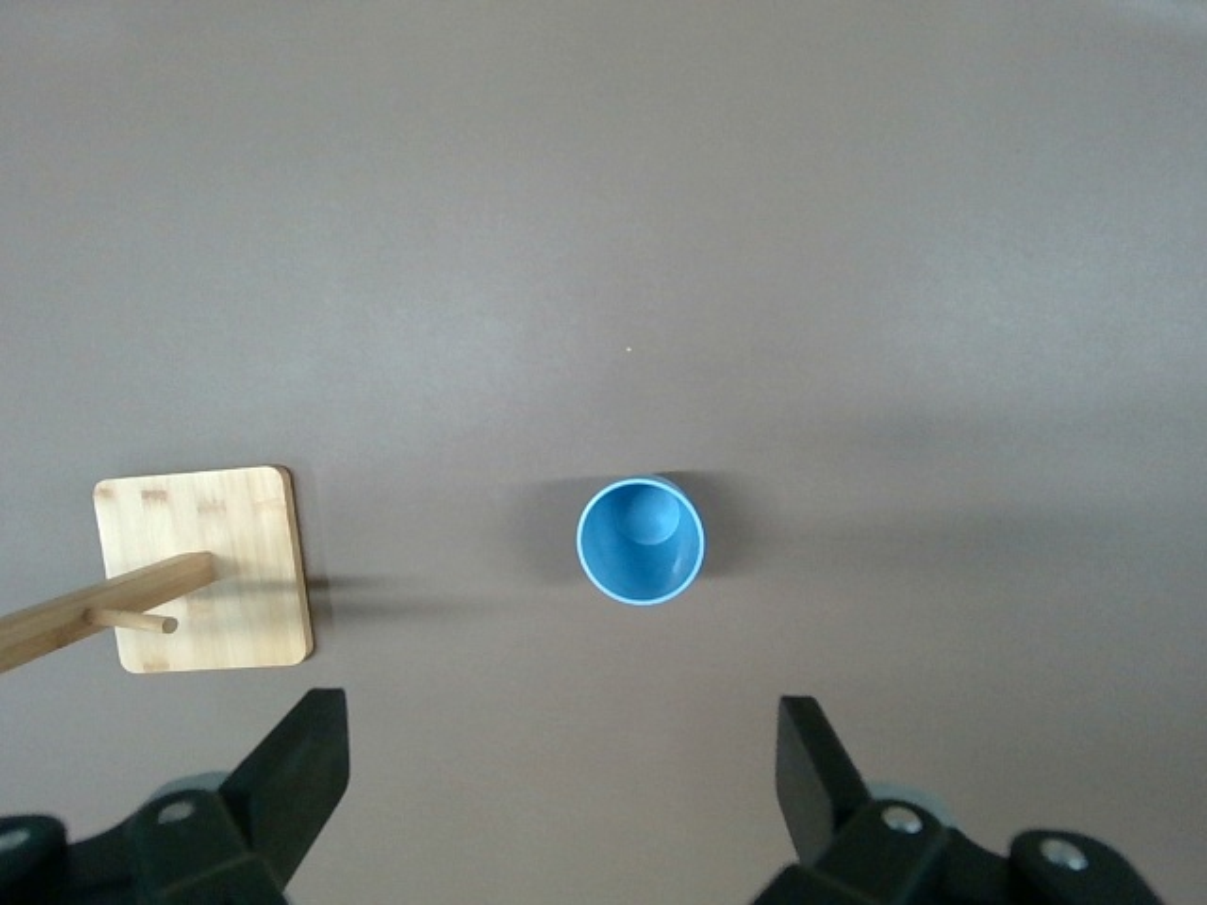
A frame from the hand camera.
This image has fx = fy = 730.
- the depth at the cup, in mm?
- About 554mm
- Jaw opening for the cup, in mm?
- About 84mm
